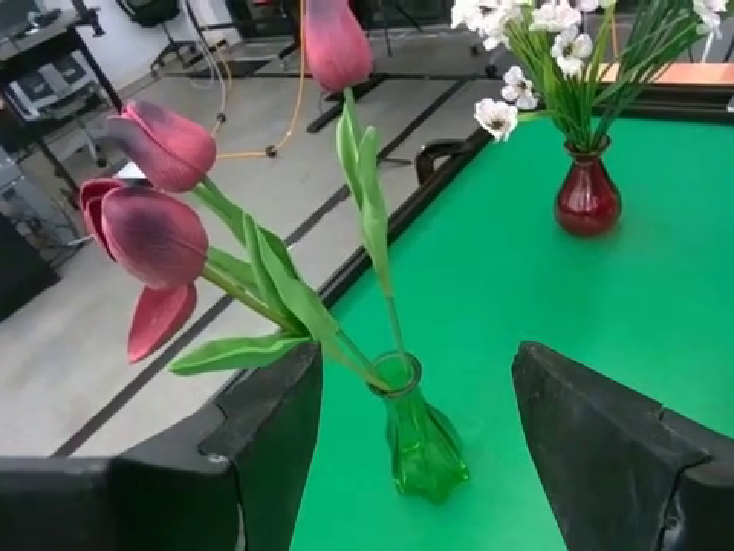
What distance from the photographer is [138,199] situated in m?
0.152

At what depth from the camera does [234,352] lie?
0.190 metres

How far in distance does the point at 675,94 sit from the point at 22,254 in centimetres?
258.2

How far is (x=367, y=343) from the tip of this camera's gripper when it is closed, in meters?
0.403

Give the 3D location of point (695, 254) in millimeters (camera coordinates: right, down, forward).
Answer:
(317, -20, 479)

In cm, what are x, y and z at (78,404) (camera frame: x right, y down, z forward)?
(-102.7, 46.0, 173.1)

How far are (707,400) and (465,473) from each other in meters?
0.192

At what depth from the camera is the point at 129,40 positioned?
4.099 metres

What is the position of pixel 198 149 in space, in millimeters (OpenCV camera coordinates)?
(-76, -57, 221)

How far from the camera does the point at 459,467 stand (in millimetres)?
365

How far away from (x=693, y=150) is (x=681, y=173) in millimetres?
50

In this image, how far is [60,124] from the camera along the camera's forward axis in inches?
122.69

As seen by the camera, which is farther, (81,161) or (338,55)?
(81,161)

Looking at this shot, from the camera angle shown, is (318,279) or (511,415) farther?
(318,279)

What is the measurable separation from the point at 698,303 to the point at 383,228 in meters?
0.335

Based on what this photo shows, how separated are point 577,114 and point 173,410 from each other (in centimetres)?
152.0

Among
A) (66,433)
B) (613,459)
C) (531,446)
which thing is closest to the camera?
(613,459)

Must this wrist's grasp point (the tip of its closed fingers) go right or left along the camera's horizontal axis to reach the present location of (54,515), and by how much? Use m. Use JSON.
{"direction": "left", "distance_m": 0.032}

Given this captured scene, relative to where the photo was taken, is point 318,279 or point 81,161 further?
point 81,161

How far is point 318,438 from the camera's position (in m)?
0.440

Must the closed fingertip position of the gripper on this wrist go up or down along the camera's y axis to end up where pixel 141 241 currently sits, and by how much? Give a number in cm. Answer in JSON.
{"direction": "up", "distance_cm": 3.1}

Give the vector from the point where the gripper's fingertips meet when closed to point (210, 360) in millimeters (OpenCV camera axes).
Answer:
(-66, 11, 71)

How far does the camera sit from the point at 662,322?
0.435 m

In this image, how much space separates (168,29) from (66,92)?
5.463ft

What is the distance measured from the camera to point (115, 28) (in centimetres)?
398.7

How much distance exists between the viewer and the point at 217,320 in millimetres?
1843

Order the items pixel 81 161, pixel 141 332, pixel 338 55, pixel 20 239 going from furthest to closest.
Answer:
pixel 81 161 > pixel 20 239 > pixel 338 55 > pixel 141 332
